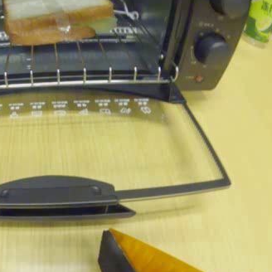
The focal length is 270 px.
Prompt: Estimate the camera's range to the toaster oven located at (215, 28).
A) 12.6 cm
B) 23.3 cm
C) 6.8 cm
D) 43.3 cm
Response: B

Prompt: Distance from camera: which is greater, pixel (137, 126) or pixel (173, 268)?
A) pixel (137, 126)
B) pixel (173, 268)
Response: A

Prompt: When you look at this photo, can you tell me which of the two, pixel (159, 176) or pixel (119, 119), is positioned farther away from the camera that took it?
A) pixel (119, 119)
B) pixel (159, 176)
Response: A

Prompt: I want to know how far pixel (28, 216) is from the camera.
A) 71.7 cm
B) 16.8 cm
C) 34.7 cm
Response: B

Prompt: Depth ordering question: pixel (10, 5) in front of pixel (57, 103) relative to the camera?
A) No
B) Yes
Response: B

